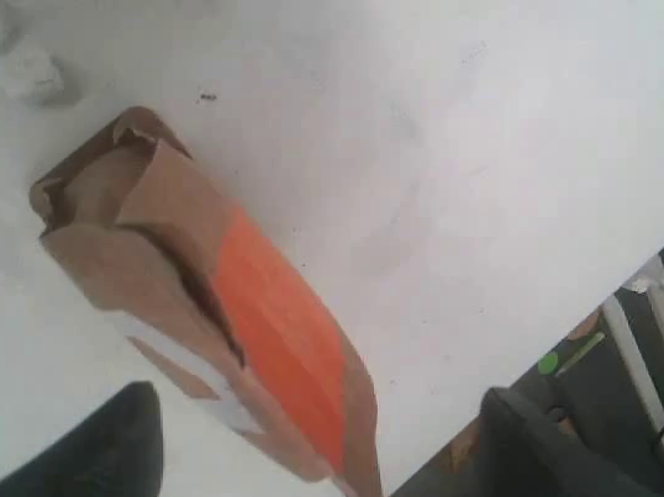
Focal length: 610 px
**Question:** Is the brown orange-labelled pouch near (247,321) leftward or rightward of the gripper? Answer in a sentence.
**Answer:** Horizontally, the brown orange-labelled pouch near (247,321) is offset from the gripper to the left.

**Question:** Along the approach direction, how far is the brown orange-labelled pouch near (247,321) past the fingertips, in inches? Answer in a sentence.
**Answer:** The gripper's remaining advance to be level with the brown orange-labelled pouch near (247,321) is 1.2 inches.

